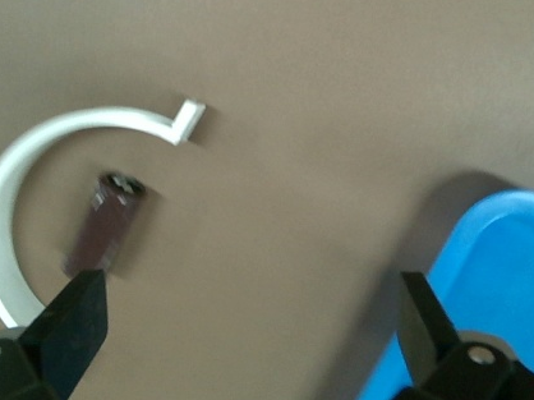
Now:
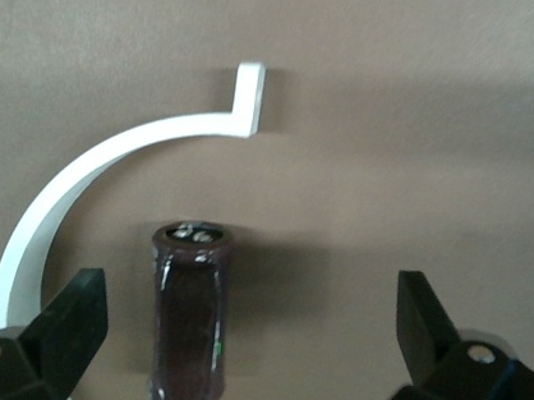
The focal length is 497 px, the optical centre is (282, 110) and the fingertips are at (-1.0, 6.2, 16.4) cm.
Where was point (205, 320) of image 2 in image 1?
[111, 236]
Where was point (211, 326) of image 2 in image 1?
[113, 240]
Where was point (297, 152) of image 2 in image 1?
[205, 162]
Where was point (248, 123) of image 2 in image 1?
[179, 136]
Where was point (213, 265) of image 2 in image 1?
[127, 208]
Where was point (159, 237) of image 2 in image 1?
[103, 178]
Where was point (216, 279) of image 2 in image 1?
[125, 215]
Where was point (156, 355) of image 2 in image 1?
[74, 245]
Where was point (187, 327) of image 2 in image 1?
[100, 235]
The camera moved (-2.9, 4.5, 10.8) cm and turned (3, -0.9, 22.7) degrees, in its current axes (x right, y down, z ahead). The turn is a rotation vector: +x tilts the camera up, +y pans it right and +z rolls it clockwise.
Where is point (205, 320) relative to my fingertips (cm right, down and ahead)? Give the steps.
Same point in image 1: (111, 236)
Lens distortion: small
With the camera's turn undone = (111, 236) rotated by (-3, 0.9, -22.7) degrees = (184, 319)
Disparity in x = 184 - 205 = -21 px
Pixels from centre = 184 - 282 = -98 px
Depth = (focal length · move right - pixels from centre · move ahead) / disparity = (497 · (-2.9) - (-98) · 10.8) / (-21) = (-1441.3 - (-1058.4)) / (-21) = -382.9 / (-21) = 18.2 cm
Right of the camera = (x - centre x) · depth / focal length = (205 - 282) · 18.2 / 497 = -2.8 cm
Down from the camera = (y - centre y) · depth / focal length = (320 - 110) · 18.2 / 497 = 7.7 cm
Offset = (right, down, depth) - fingertips = (-2.8, 7.7, 18.2) - (-1.0, 6.2, 16.4) = (-1.8, 1.5, 1.8) cm
Would closing now pinch that exact spot? no
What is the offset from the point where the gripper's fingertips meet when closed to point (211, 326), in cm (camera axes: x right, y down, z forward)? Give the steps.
Same point in image 1: (113, 240)
Lens distortion: small
With the camera's turn undone = (113, 240) rotated by (-3, 0.9, -22.7) degrees = (188, 322)
Disparity in x = 188 - 211 = -23 px
Pixels from centre = 188 - 282 = -94 px
Depth = (focal length · move right - pixels from centre · move ahead) / disparity = (497 · (-2.9) - (-94) · 10.8) / (-23) = (-1441.3 - (-1015.2)) / (-23) = -426.1 / (-23) = 18.5 cm
Right of the camera = (x - centre x) · depth / focal length = (211 - 282) · 18.5 / 497 = -2.6 cm
Down from the camera = (y - centre y) · depth / focal length = (326 - 110) · 18.5 / 497 = 8.0 cm
Offset = (right, down, depth) - fingertips = (-2.6, 8.0, 18.5) - (-1.0, 6.2, 16.4) = (-1.6, 1.8, 2.1) cm
Would closing now pinch that exact spot? no
